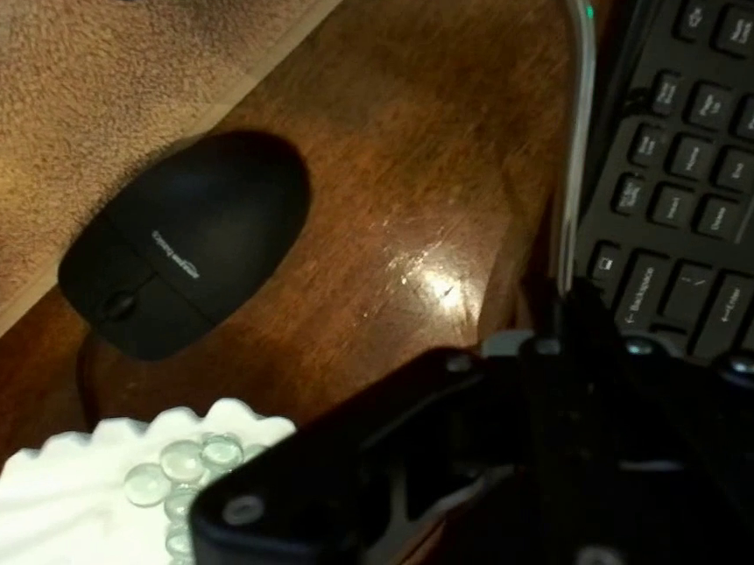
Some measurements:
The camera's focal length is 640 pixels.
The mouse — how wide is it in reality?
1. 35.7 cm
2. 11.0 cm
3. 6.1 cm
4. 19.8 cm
3.

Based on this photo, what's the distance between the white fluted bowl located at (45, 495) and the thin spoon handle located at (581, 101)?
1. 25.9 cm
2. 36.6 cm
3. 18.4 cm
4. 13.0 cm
1.

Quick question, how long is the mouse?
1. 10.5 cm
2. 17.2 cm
1.

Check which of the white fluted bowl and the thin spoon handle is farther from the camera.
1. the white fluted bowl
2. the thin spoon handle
1.

